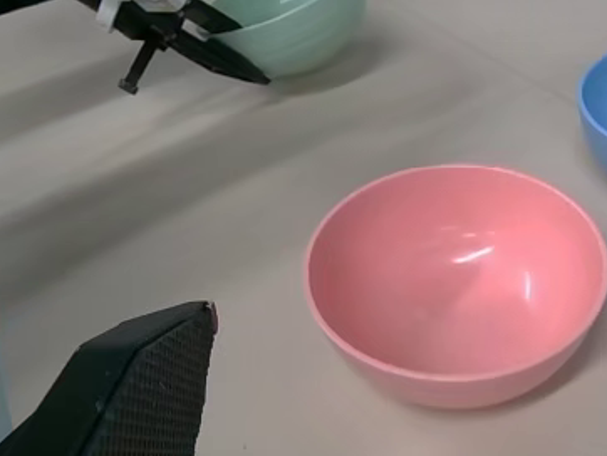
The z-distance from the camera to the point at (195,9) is 46 centimeters.
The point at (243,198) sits 42 centimeters from the camera.
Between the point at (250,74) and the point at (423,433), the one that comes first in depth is the point at (423,433).
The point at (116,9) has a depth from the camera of 43 centimeters.
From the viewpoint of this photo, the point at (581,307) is 27 centimeters away.
